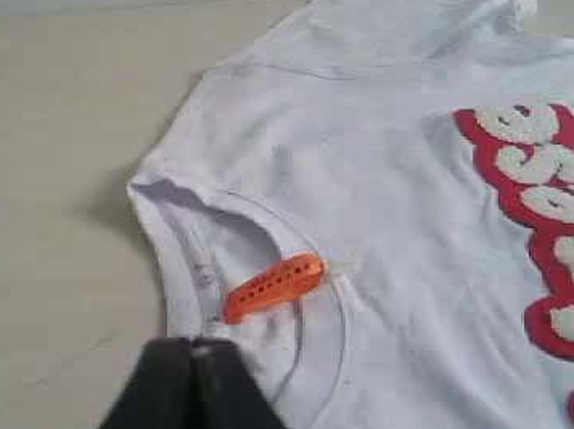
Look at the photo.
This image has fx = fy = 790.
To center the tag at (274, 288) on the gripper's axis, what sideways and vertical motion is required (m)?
0.038 metres right, 0.097 metres down

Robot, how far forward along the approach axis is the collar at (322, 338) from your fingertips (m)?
0.202 metres

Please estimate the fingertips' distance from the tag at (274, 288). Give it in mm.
242 millimetres

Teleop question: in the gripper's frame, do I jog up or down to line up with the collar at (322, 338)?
down

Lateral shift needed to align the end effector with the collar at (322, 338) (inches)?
2.3 inches right

